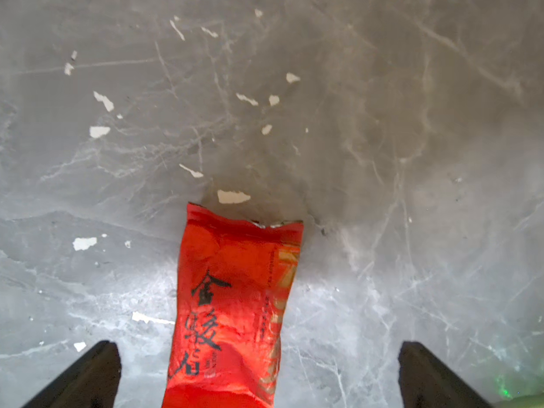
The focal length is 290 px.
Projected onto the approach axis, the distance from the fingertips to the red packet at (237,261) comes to 0.04 m.
